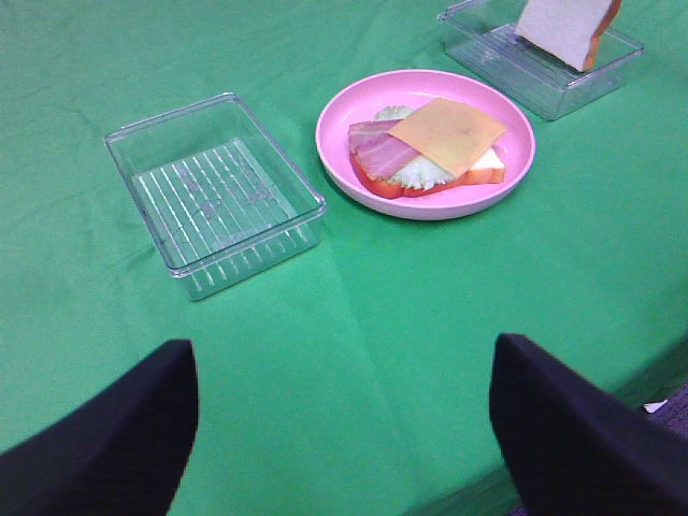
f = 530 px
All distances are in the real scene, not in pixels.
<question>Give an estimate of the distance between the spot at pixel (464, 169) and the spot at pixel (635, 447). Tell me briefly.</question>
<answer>0.432 m</answer>
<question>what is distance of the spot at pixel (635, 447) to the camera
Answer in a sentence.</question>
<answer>It's roughly 0.074 m from the lens.</answer>
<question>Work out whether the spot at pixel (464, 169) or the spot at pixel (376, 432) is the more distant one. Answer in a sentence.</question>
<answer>The spot at pixel (464, 169) is further.</answer>
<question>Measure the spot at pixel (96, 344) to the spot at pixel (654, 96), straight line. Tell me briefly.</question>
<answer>Somewhere around 0.621 m.</answer>
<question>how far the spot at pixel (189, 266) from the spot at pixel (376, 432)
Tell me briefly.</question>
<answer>Roughly 0.178 m.</answer>
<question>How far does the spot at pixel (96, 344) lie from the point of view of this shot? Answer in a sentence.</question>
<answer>That's 0.405 m.</answer>
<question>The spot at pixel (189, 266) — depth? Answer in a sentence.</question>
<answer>I'd say 0.393 m.</answer>
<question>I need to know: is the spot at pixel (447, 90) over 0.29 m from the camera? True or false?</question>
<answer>true</answer>
